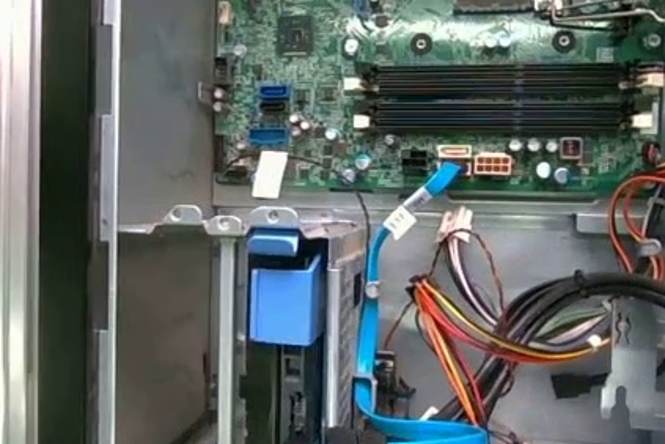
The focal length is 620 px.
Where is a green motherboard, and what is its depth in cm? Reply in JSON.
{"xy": [433, 0], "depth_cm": 34.5}
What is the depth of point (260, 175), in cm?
30.5
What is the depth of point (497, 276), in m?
0.350
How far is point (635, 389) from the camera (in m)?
0.287
